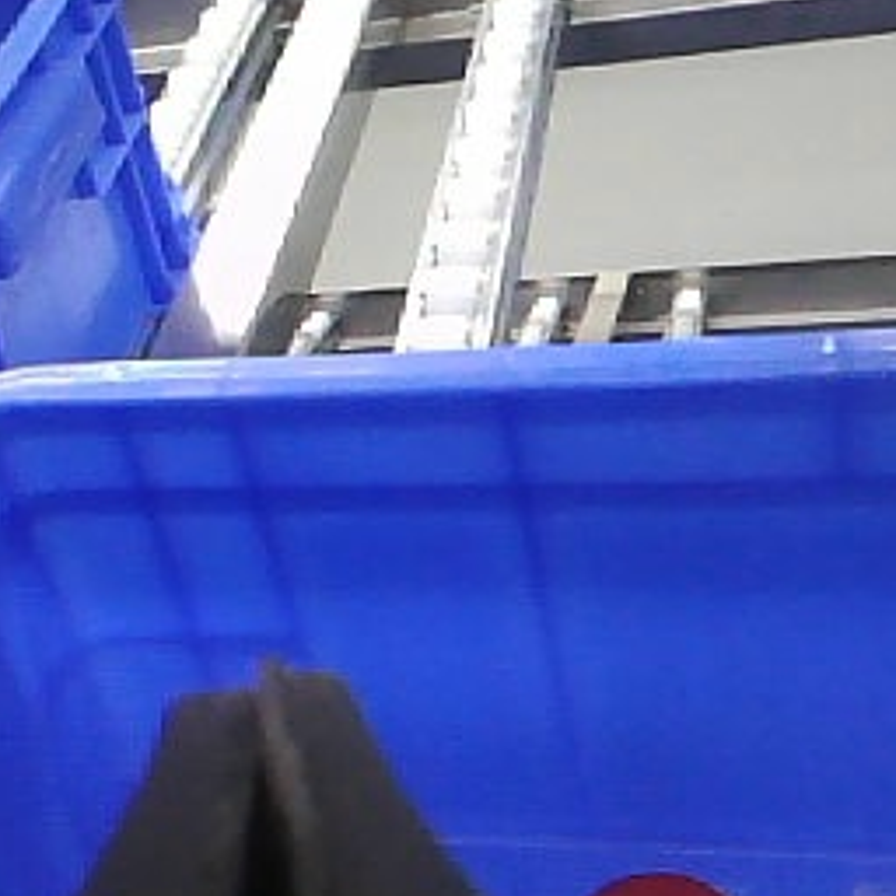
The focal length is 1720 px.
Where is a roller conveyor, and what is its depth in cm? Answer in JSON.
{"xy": [488, 138], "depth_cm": 81.8}
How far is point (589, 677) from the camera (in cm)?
42.6
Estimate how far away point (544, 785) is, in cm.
45.4
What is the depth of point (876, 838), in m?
0.438
